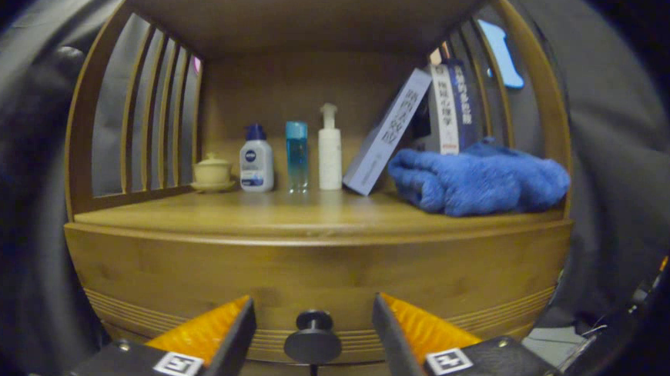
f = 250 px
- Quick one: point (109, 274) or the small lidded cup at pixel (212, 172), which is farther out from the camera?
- The small lidded cup at pixel (212, 172)
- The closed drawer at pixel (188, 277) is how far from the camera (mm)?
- About 154 mm
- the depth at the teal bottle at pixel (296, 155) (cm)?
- About 44.8 cm
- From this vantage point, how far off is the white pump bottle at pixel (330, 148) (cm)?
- About 46.7 cm
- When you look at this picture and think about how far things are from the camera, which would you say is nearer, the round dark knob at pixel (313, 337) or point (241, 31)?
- The round dark knob at pixel (313, 337)
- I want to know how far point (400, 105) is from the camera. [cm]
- About 36.4 cm
